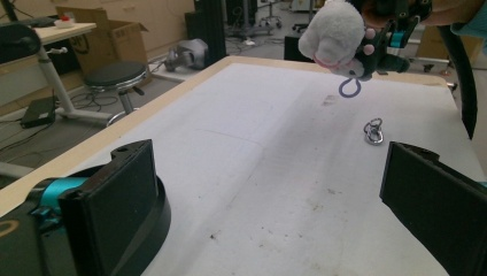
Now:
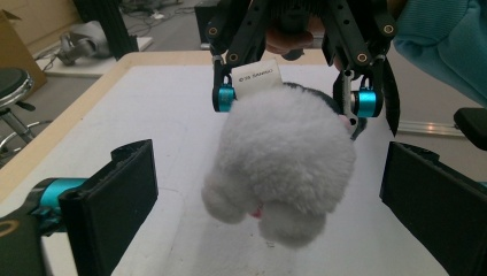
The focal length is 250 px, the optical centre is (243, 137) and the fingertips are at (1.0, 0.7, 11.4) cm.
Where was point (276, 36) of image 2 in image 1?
[371, 17]
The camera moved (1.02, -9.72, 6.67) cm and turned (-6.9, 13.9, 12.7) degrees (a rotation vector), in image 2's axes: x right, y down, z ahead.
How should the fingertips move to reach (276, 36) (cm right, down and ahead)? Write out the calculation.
Match in image 1: (371, 17)
Lens distortion: small
Corrected for the turn = (371, 17) rotated by (6.9, -13.9, -12.7) degrees = (277, -30)
Disparity in y = -30 - 36 = -66 px
Pixels from centre = -30 - 137 = -167 px
Depth = (focal length * move down - pixels from centre * move ahead) / disparity = (250 * (-9.72) - (-167) * 6.67) / (-66) = (-2430 - (-1113.89)) / (-66) = -1316.11 / (-66) = 19.9 cm
Right of the camera = (x - centre x) * depth / focal length = (276 - 243) * 19.9 / 250 = 2.6 cm
Down from the camera = (y - centre y) * depth / focal length = (36 - 137) * 19.9 / 250 = -8.0 cm
From the fingertips = (right, down, depth) - fingertips = (2.6, -8.0, 19.9) - (1.0, 0.7, 11.4) = (1.6, -8.7, 8.5) cm
Between the fingers? no
